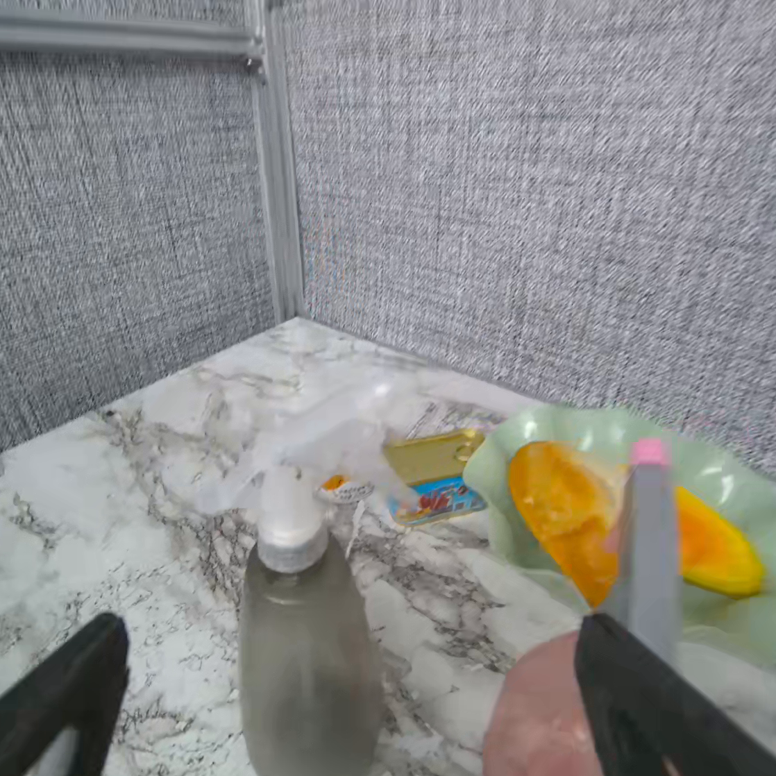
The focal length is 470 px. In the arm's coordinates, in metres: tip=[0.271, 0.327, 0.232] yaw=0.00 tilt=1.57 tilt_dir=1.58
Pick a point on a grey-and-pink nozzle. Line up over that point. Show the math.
Grey-and-pink nozzle: pixel (647, 553)
Going straight down, the gripper lands: below the image
Gap right in the image ≈ 0.101 m
Gap up in the image ≈ 0.062 m
Image right, in the arm's axes = (cos(yaw), sin(yaw)) = (cos(0.00), sin(0.00)) = (1.000, 0.000)
Image up, in the arm's axes = (-sin(yaw), cos(yaw)) = (0.000, 1.000)
Move = gap right * image right + gap up * image up = 0.101 * (1.000, 0.000) + 0.062 * (0.000, 1.000) = (0.101, 0.062) m
Goal = tip + move = (0.271, 0.327) + (0.101, 0.062) = (0.372, 0.389) m
Distance to move = sqrt(0.101^2 + 0.062^2) = 0.119 m
Lined up before moving (within 0.02 m)? 0.119 >= 0.02, so no
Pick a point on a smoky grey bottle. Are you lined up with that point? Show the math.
Smoky grey bottle: pixel (312, 661)
Going straight down, the gripper lands: below the image
Gap right in the image ≈ -0.027 m
Gap up in the image ≈ 0.073 m
Image right, in the arm's axes = (cos(yaw), sin(yaw)) = (cos(0.00), sin(0.00)) = (1.000, 0.000)
Image up, in the arm's axes = (-sin(yaw), cos(yaw)) = (0.000, 1.000)
Move = gap right * image right + gap up * image up = -0.027 * (1.000, 0.000) + 0.073 * (0.000, 1.000) = (-0.027, 0.073) m
Goal = tip + move = (0.271, 0.327) + (-0.027, 0.073) = (0.244, 0.400) m
Distance to move = sqrt((-0.027)^2 + 0.073^2) = 0.078 m
Lined up (within 0.02 m)? 0.078 >= 0.02, so no
